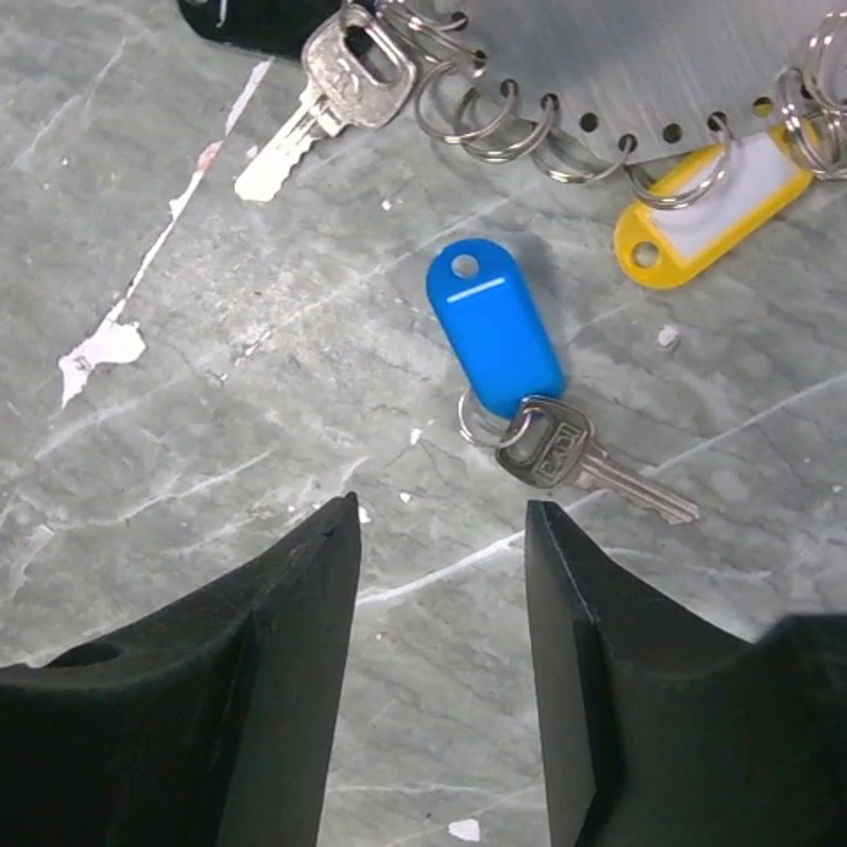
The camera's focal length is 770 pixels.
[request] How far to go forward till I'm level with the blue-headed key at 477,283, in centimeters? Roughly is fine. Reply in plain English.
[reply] The fingertips would draw level with the blue-headed key at 477,283 after a forward move of 5 cm.
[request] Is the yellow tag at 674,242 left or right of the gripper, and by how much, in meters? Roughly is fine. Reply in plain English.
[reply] Relative to the jaws, the side-to-side position of the yellow tag at 674,242 is 0.05 m right.
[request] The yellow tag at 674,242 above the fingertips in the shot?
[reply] Yes.
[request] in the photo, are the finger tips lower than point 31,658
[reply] No.
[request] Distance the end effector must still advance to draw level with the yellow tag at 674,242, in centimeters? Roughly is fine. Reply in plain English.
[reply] The forward distance from the fingertips along the tool axis to the yellow tag at 674,242 is 6 cm.
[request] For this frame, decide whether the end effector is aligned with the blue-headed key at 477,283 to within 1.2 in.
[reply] yes
